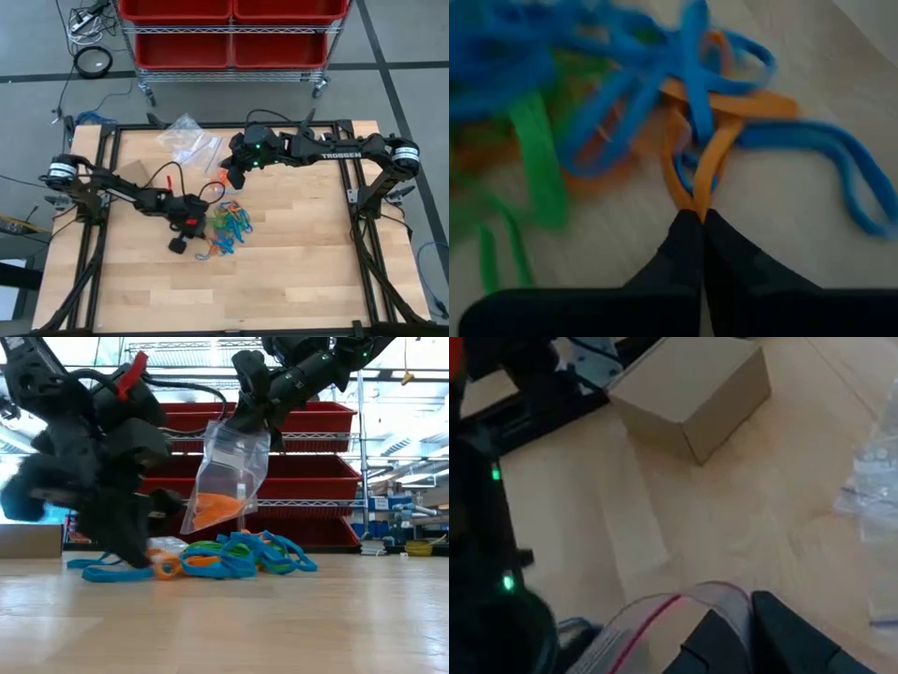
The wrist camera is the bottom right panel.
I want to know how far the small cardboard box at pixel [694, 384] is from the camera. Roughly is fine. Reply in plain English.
It's about 39 cm away.

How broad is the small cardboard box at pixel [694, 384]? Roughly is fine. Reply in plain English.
Looks like 13 cm.

